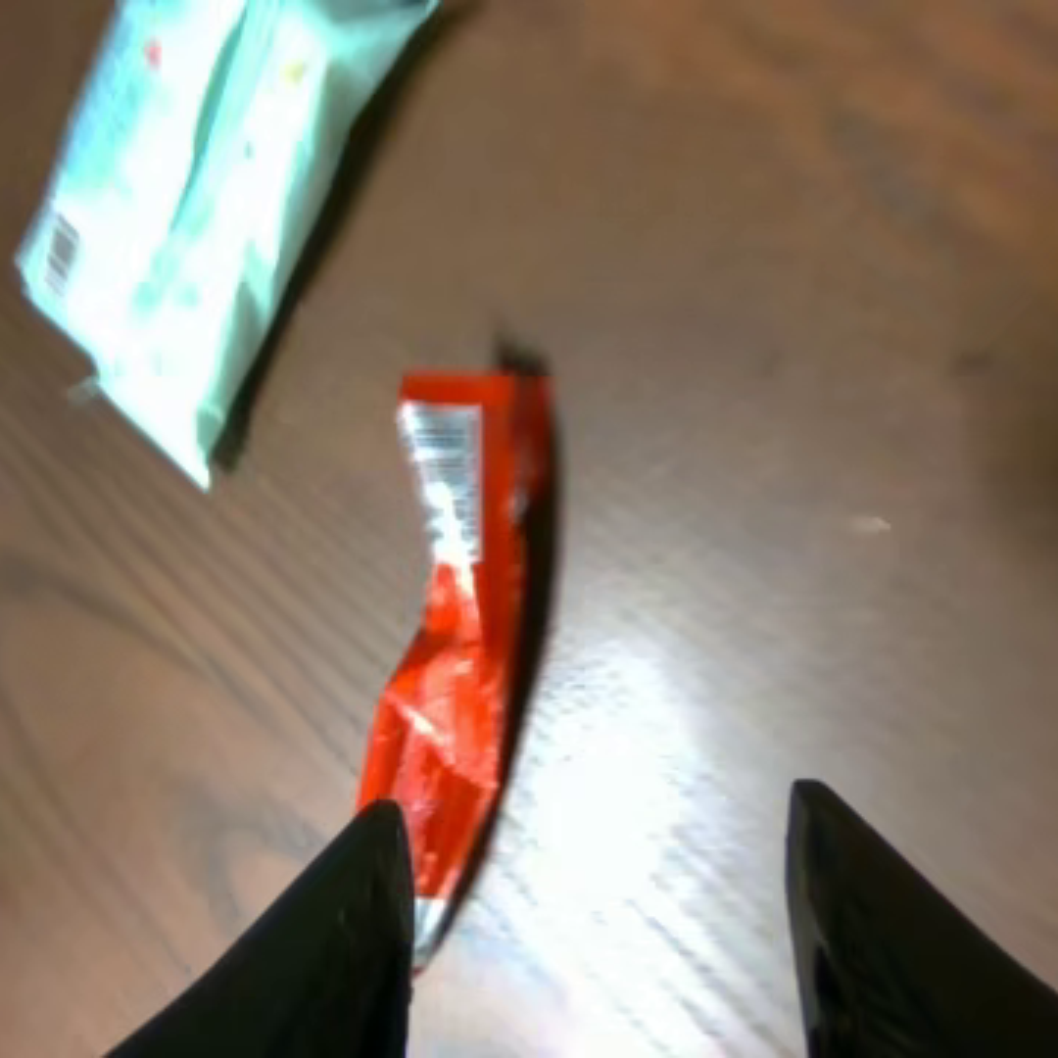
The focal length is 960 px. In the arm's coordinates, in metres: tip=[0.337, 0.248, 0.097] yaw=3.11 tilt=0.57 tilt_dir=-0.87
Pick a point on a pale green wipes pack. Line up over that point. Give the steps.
Pale green wipes pack: pixel (236, 83)
Spot straight below the gripper: (788, 689)
Offset right in the image ≈ -0.116 m
Offset up in the image ≈ 0.129 m
Image right, in the arm's axes = (cos(yaw), sin(yaw)) = (cos(3.11), sin(3.11)) = (-1.000, 0.032)
Image up, in the arm's axes = (-sin(yaw), cos(yaw)) = (-0.032, -1.000)
Move = offset right × image right + offset up × image up = -0.116 × (-1.000, 0.032) + 0.129 × (-0.032, -1.000) = (0.112, -0.133) m
New position = tip + move = (0.337, 0.248) + (0.112, -0.133) = (0.449, 0.115) m
Length of the move = √(0.112² + (-0.133)²) = 0.174 m
Lined up already (within 0.02 m)? 0.174 ≥ 0.02, so no
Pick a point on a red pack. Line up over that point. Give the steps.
Red pack: pixel (477, 415)
Spot straight below the gripper: (788, 689)
Offset right in the image ≈ -0.062 m
Offset up in the image ≈ 0.056 m
Image right, in the arm's axes = (cos(yaw), sin(yaw)) = (cos(3.11), sin(3.11)) = (-1.000, 0.032)
Image up, in the arm's axes = (-sin(yaw), cos(yaw)) = (-0.032, -1.000)
Move = offset right × image right + offset up × image up = -0.062 × (-1.000, 0.032) + 0.056 × (-0.032, -1.000) = (0.060, -0.058) m
New position = tip + move = (0.337, 0.248) + (0.060, -0.058) = (0.397, 0.190) m
Length of the move = √(0.060² + (-0.058)²) = 0.083 m
Lined up already (within 0.02 m)? 0.083 ≥ 0.02, so no
